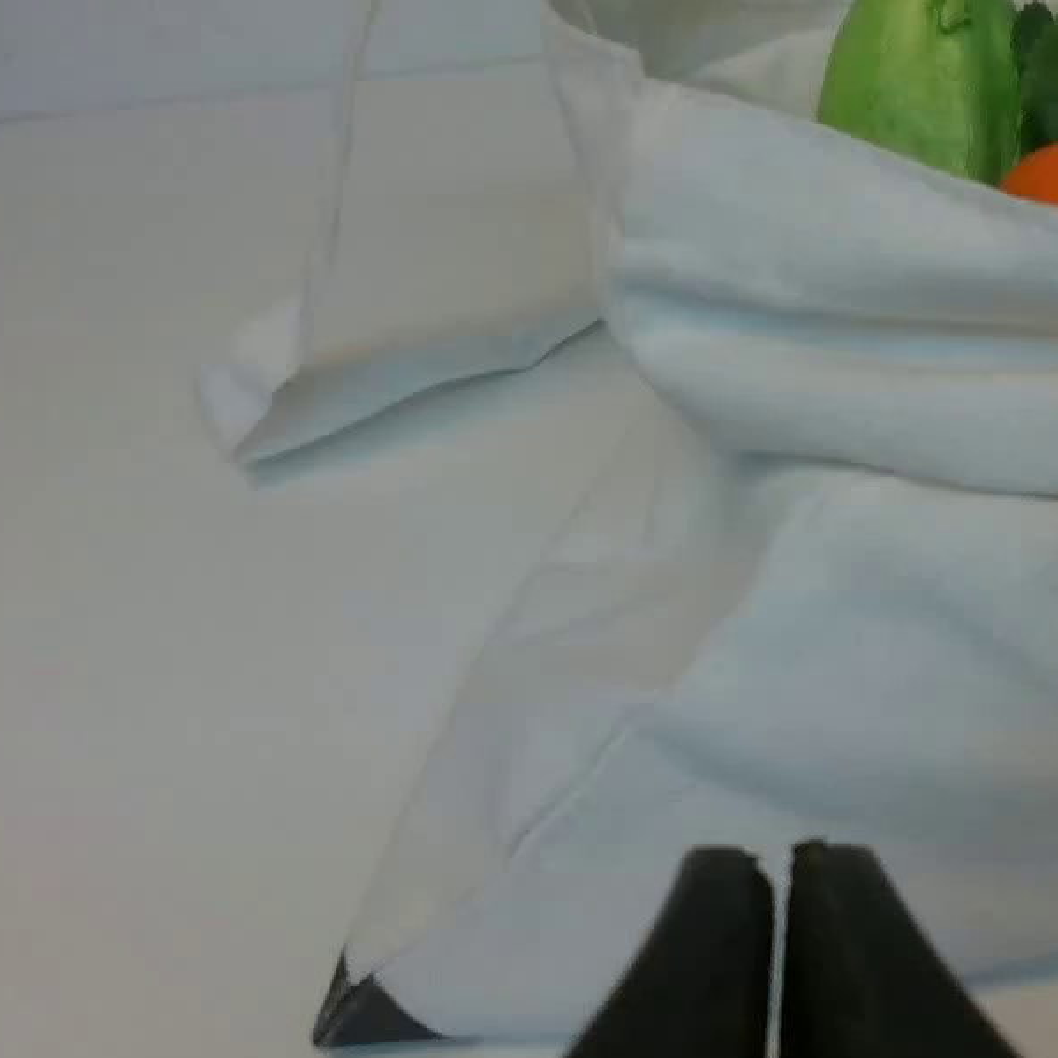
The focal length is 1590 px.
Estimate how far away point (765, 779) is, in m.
0.26
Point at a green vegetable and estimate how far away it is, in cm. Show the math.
Pixel: (922, 73)
Opposite edges: (851, 11), (1014, 57)
Apparent size = √((1014 - 851)² + (57 - 11)²) = 169 px
True size ≈ 3.2 cm
Distance from the camera = focal length × true size / apparent size = 1590 × 3.2 / 169 = 30.1 cm
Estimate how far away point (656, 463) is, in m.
0.37
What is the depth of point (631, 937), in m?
0.27
